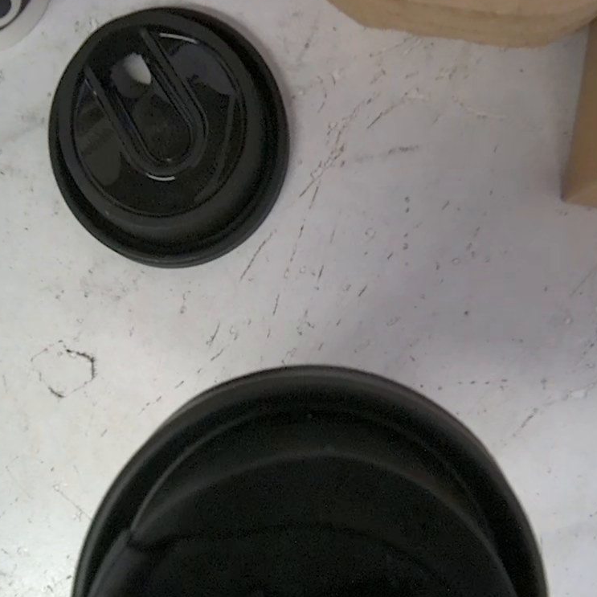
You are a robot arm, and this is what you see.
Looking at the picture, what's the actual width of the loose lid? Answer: That'd be about 8.4 cm.
